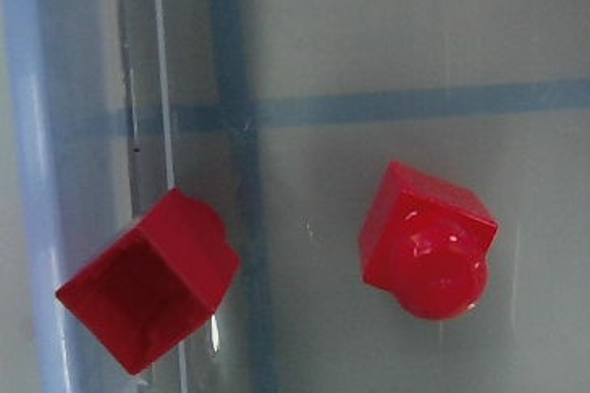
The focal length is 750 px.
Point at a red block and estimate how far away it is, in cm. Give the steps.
Location: (157, 283)
Endpoints: (121, 238), (200, 326)
Apparent span = sqrt((200 - 121)^2 + (326 - 238)^2) = 118 px
Actual span: about 3.0 cm
Depth = focal length * actual span / apparent span = 750 * 3.0 / 118 = 19.1 cm
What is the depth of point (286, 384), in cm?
26.7
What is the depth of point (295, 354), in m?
0.27
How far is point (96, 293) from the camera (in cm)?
20.1
